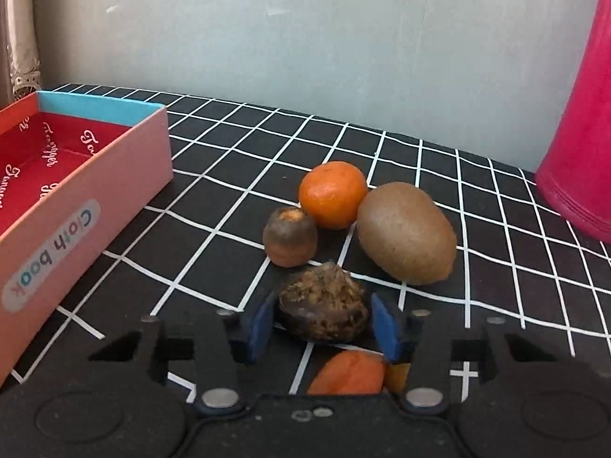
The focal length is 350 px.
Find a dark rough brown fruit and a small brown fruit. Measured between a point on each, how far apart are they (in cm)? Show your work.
Dark rough brown fruit: pixel (324, 308), depth ≈ 12.9 cm
Small brown fruit: pixel (290, 236), depth ≈ 18.2 cm
Gap in the image plane ≈ 3.0 cm
Depth gap = 18.2 - 12.9 = 5.3 cm
Straight-line distance = sqrt(gap in the image plane^2 + depth gap^2) = sqrt(3.0^2 + 5.3^2) = 6.1 cm
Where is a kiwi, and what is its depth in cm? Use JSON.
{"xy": [406, 233], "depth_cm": 17.1}
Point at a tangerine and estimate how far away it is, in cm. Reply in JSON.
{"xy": [334, 194], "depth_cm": 19.7}
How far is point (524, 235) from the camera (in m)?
0.243
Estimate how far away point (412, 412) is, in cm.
5.3
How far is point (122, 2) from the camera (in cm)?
36.0
